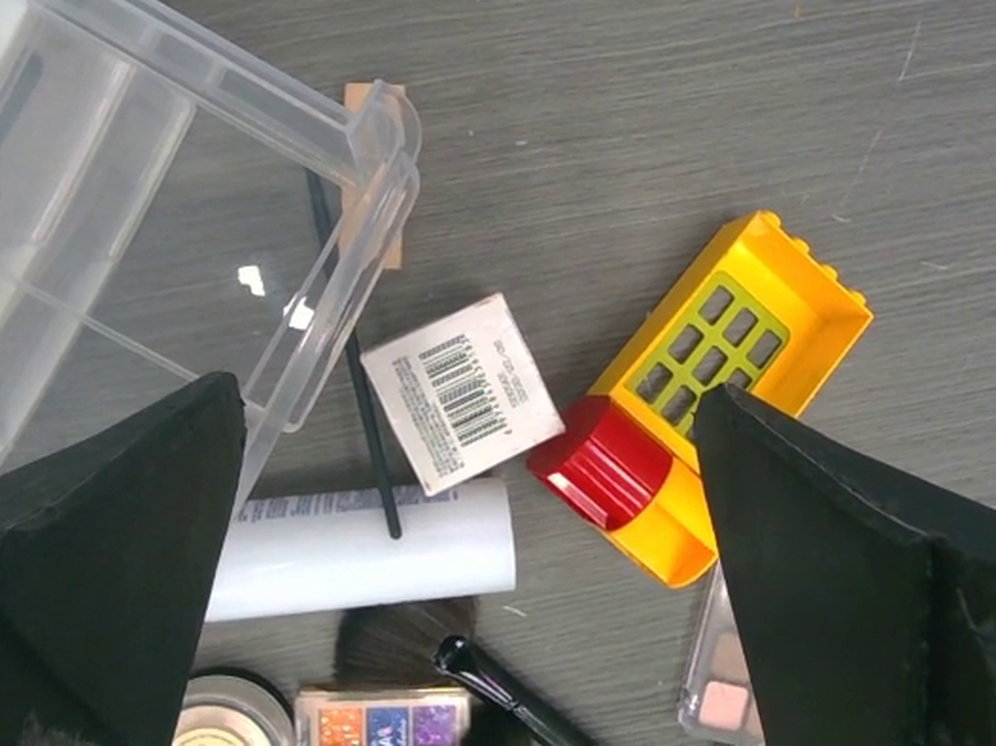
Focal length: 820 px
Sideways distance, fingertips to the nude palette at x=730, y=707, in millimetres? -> right 108 millimetres
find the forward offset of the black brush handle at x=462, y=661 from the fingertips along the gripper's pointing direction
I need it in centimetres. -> 1.9 centimetres
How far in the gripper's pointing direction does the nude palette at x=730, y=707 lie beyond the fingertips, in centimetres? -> 0.7 centimetres
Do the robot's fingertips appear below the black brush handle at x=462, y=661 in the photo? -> no
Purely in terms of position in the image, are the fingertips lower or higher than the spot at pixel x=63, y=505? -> higher
